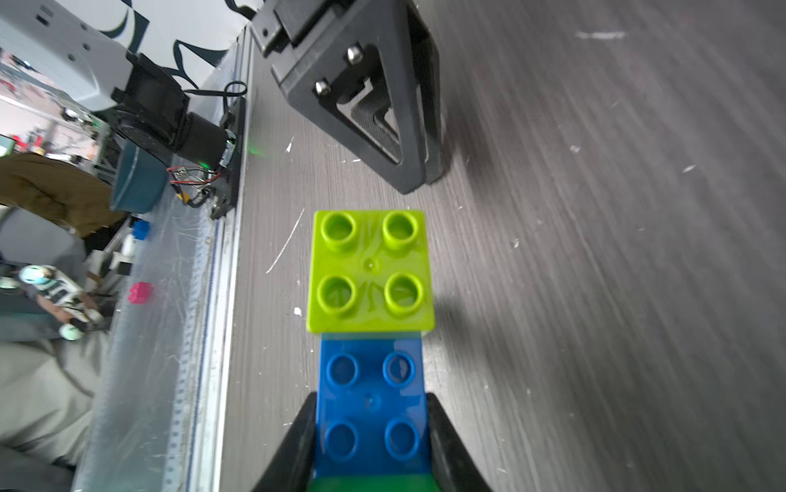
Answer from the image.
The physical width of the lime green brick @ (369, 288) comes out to 1.3 in.
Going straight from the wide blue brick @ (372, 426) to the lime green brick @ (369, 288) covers 1.3 in.
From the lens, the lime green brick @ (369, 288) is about 3.0 in away.
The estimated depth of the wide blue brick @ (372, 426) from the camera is 2.9 in.
